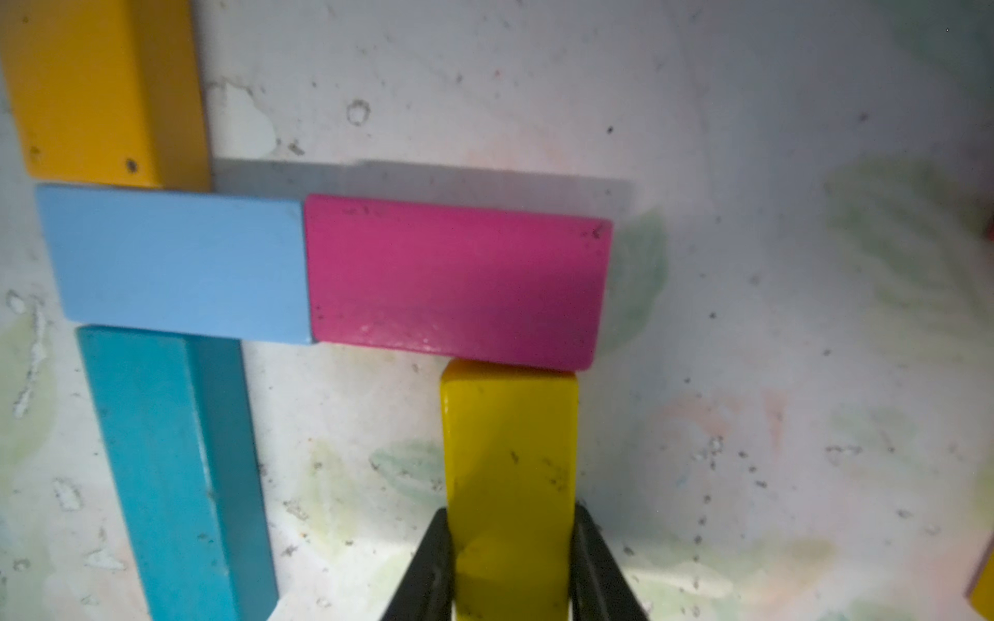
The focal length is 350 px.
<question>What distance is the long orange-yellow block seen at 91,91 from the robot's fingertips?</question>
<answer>4.9 inches</answer>
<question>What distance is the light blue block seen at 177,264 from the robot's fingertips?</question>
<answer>3.7 inches</answer>
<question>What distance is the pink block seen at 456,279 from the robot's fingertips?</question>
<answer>2.5 inches</answer>
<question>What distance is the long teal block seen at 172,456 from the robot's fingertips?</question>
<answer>3.4 inches</answer>
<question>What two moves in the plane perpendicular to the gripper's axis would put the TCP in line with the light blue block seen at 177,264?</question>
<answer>left by 2.7 inches; up by 2.5 inches</answer>
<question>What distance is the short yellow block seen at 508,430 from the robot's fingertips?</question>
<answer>1.4 inches</answer>
